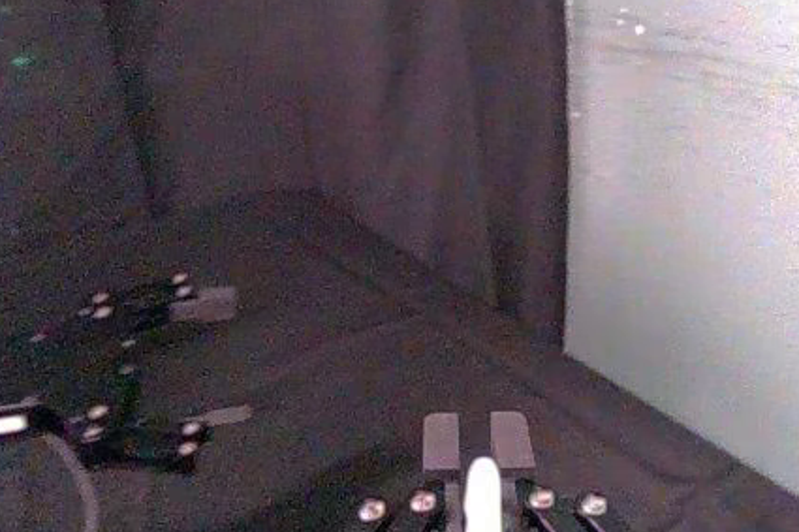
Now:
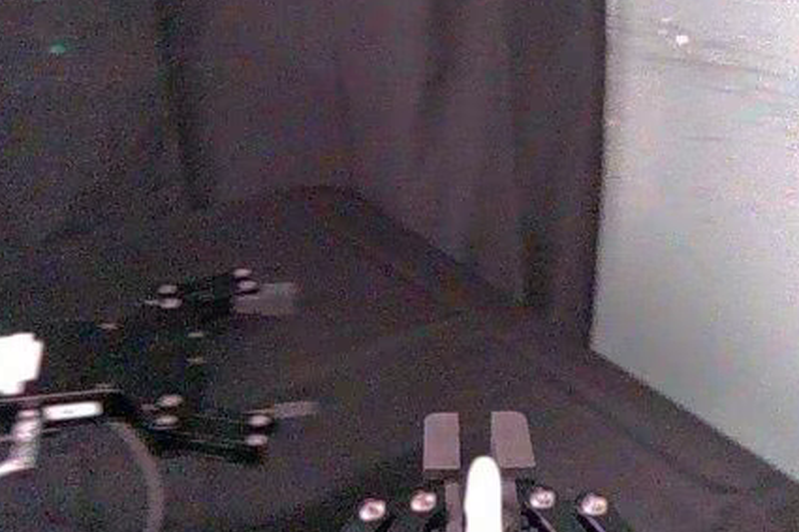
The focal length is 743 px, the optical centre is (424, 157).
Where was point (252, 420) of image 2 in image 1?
[185, 428]
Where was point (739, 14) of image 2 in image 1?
[694, 1]
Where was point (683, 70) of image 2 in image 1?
[642, 60]
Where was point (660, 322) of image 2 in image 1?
[633, 315]
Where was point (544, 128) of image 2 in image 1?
[508, 124]
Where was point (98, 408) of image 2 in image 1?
[24, 423]
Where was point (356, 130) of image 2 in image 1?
[318, 133]
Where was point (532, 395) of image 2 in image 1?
[489, 393]
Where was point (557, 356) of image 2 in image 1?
[515, 352]
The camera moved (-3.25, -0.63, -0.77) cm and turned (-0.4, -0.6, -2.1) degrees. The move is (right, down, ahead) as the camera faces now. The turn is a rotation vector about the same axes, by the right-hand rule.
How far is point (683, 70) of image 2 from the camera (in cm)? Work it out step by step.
In image 1: (642, 60)
Lens distortion: small
Without the rotation = (642, 60) rotated by (0.4, 0.6, 2.1) degrees = (654, 63)
Parallax in x = 654 - 683 = -29 px
Pixels from centre = 654 - 424 = 230 px
Depth = (focal length × move right - pixels from centre × move ahead) / parallax = (743 × (-3.25) - 230 × (-0.77)) / (-29) = (-2414.75 - (-177.1)) / (-29) = -2237.65 / (-29) = 77.2 cm
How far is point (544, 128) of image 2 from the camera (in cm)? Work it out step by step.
In image 1: (508, 124)
Lens distortion: small
Without the rotation = (508, 124) rotated by (0.4, 0.6, 2.1) degrees = (517, 122)
Parallax in x = 517 - 544 = -27 px
Pixels from centre = 517 - 424 = 93 px
Depth = (focal length × move right - pixels from centre × move ahead) / parallax = (743 × (-3.25) - 93 × (-0.77)) / (-27) = (-2414.75 - (-71.61)) / (-27) = -2343.14 / (-27) = 86.8 cm
